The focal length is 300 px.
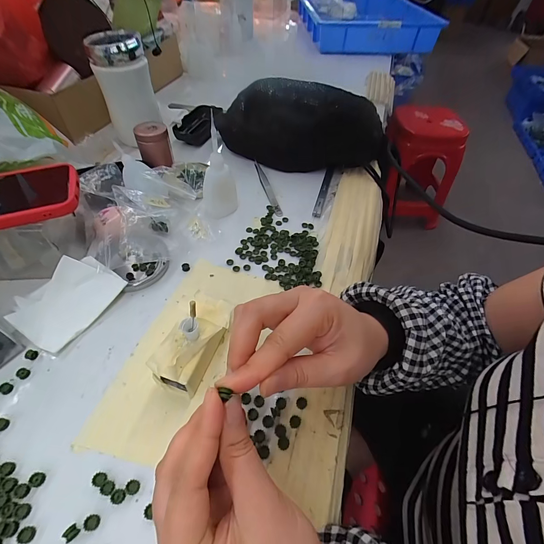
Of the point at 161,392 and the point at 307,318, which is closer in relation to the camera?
the point at 307,318

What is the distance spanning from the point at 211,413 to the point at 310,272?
0.674ft

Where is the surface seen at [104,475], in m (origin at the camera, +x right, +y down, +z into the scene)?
(-0.121, 0.146, 0.213)

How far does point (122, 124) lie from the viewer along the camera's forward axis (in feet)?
1.540

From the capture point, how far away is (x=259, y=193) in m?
0.429

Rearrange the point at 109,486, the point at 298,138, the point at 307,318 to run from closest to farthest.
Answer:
the point at 307,318, the point at 109,486, the point at 298,138

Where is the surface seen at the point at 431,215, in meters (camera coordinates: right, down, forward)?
(0.807, -0.285, 1.500)

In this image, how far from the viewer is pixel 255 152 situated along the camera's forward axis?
0.485 meters

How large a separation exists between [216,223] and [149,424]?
0.785 ft

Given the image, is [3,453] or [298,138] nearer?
[3,453]

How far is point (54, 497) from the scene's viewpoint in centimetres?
20.6

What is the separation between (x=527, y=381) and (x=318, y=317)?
15.6cm

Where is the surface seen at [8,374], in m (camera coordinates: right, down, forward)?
(-0.225, 0.088, 0.254)

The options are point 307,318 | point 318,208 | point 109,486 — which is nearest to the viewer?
point 307,318

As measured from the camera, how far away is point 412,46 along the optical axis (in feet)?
2.784

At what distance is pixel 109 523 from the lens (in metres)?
0.199

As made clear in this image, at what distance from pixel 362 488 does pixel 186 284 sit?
431mm

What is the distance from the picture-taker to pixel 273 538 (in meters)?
0.139

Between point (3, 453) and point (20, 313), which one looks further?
point (20, 313)

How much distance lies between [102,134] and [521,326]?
640mm

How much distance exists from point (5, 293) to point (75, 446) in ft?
0.618

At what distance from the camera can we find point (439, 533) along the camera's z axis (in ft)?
0.834

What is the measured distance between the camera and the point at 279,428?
0.237 meters
